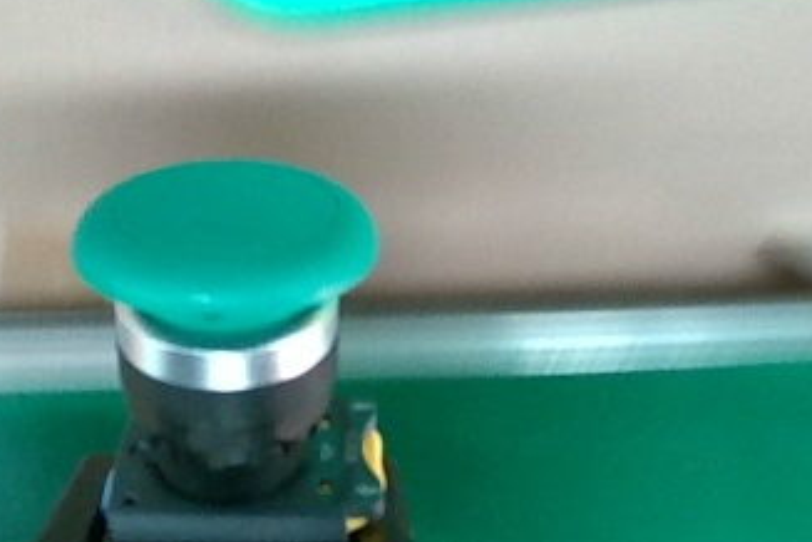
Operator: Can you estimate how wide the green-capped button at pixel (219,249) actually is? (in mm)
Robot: roughly 38mm
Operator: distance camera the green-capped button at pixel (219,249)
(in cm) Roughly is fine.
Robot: roughly 12cm
